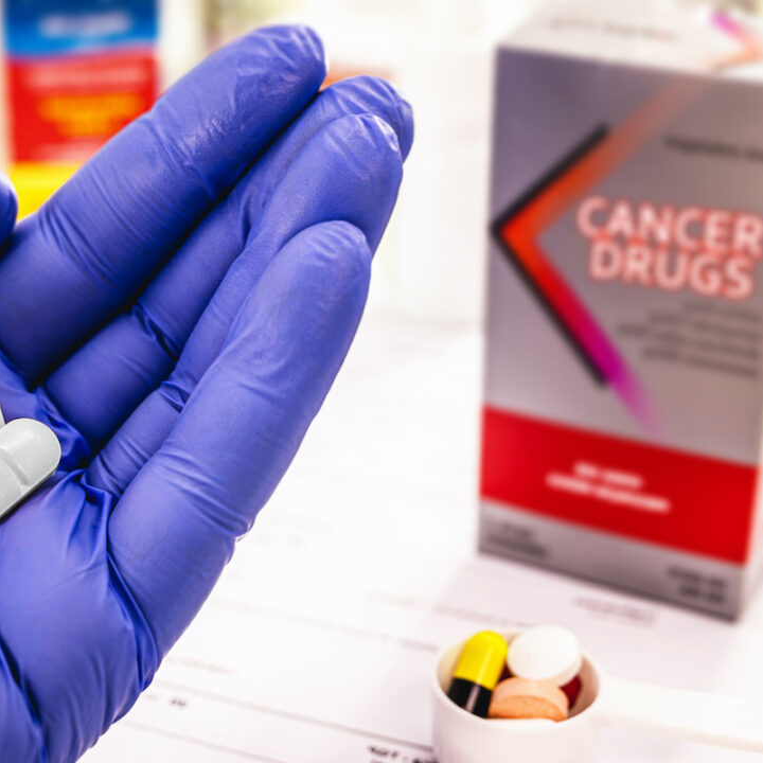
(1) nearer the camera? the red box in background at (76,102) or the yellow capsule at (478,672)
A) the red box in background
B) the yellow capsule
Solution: B
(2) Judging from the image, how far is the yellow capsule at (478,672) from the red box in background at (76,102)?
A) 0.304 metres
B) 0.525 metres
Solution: A
